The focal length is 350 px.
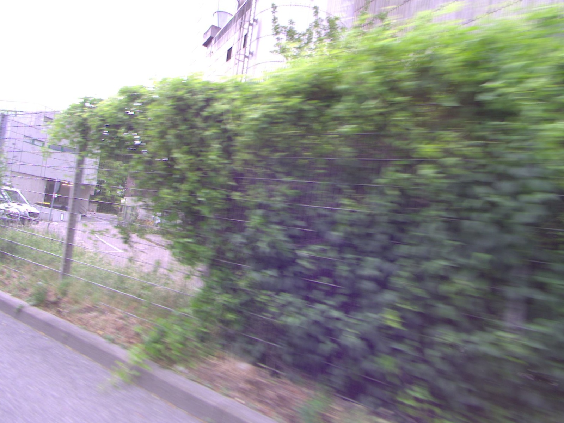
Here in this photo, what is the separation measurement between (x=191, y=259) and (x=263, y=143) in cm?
137

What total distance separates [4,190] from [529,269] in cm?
720

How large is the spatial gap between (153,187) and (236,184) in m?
1.11

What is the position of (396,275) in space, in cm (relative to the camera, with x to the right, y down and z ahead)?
(86, 46, 264)

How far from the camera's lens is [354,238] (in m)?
2.69

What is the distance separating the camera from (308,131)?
3.18 meters

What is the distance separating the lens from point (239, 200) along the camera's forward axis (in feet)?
10.7

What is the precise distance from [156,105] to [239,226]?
4.94ft

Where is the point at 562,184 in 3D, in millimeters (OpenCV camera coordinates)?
(1577, -144, 2014)

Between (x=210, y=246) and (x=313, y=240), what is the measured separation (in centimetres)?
104

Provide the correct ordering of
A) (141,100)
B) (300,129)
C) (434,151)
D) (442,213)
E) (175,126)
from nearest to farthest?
1. (434,151)
2. (442,213)
3. (300,129)
4. (175,126)
5. (141,100)

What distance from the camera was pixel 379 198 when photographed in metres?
2.70

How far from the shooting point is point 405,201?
2663 millimetres

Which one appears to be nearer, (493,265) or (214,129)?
(493,265)

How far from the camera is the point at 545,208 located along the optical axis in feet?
6.81

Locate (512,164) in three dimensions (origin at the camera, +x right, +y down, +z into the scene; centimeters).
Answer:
(140, -27, 217)

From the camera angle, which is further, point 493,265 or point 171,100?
point 171,100

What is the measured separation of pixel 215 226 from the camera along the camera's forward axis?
10.9 ft

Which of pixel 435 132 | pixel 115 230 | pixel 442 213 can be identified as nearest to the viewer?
pixel 435 132

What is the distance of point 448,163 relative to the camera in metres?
2.29

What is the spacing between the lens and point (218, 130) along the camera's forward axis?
3316 mm

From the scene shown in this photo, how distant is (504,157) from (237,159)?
2.11m
